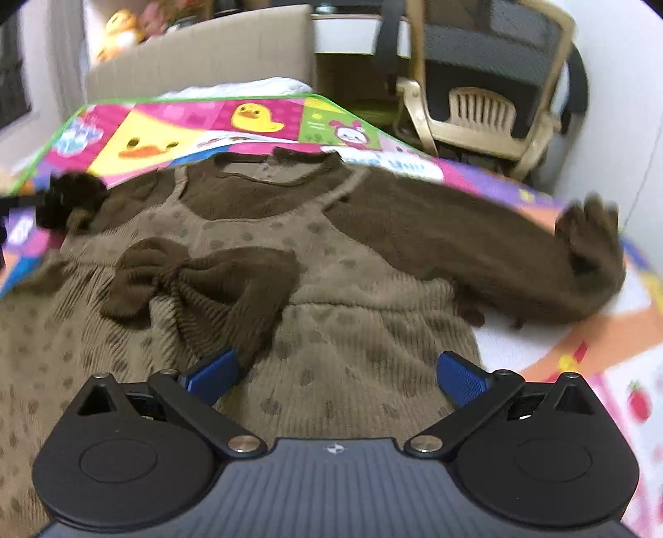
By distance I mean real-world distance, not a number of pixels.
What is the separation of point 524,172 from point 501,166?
7.5 centimetres

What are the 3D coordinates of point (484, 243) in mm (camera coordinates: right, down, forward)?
(112, -29, 212)

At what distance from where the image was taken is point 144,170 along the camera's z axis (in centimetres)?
37.8

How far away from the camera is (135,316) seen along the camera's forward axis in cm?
15.5

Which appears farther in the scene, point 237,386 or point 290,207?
point 290,207

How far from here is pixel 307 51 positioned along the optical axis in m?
0.934

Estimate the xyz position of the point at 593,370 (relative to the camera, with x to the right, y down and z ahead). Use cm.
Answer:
(16.7, 5.8, 14.1)

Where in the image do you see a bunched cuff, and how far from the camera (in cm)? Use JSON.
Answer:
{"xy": [593, 232], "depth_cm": 18.1}

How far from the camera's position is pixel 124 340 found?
14.7 centimetres

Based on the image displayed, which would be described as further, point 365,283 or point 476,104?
point 476,104

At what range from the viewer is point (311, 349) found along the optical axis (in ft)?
0.439

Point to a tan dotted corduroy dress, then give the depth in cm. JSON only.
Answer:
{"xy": [356, 331], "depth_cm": 14.1}

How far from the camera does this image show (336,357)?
13.1 centimetres

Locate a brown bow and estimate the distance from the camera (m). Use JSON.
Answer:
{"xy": [207, 273], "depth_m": 0.158}

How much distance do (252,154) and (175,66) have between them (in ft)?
4.033

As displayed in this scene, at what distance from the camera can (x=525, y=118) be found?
25.96 inches

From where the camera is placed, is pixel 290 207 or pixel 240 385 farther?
pixel 290 207

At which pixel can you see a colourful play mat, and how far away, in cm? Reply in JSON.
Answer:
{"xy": [166, 128], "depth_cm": 49.9}

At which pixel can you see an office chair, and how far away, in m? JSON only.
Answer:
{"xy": [485, 83], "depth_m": 0.644}

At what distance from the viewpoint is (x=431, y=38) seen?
0.604m

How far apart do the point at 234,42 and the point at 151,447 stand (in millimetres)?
1386

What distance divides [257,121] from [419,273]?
0.604m
